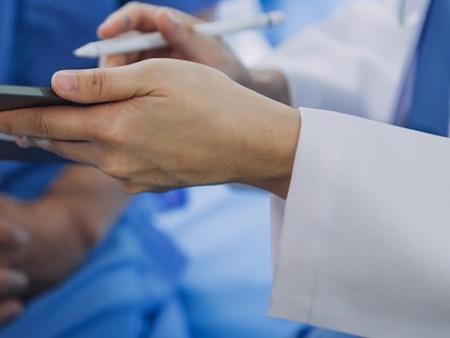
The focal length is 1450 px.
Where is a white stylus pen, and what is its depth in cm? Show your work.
Location: (158, 40)
Edge pixels: (73, 53), (285, 16)
Apparent size = √((285 − 73)² + (53 − 16)²) = 215 px
Physical size ≈ 14.3 cm
Depth = focal length × physical size / apparent size = 1450 × 14.3 / 215 = 96.4 cm
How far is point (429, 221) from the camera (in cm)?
84.8
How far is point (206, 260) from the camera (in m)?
1.141
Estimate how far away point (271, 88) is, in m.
1.063
